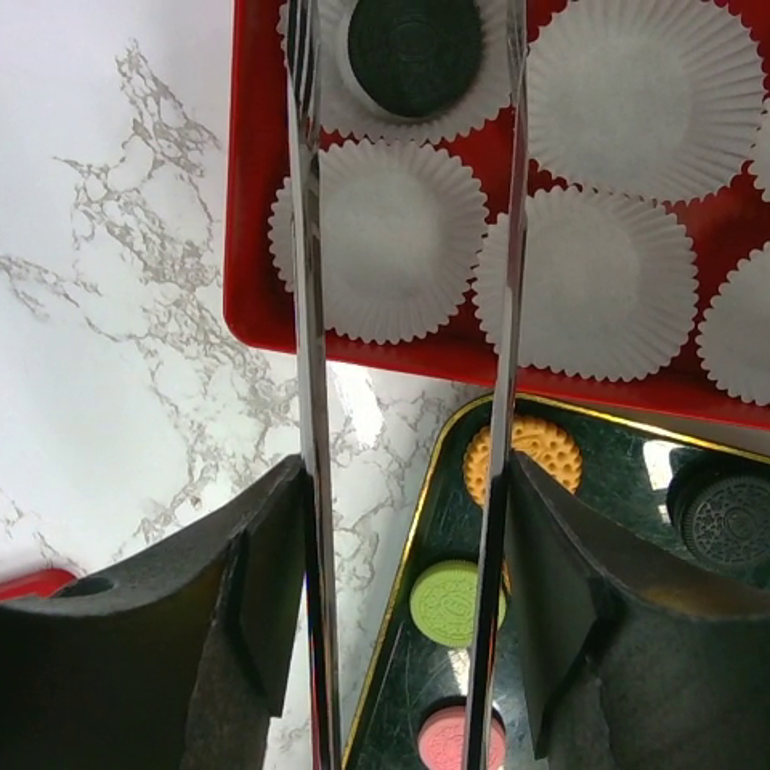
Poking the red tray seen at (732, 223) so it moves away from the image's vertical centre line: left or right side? left
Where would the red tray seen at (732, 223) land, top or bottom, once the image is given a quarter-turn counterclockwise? top
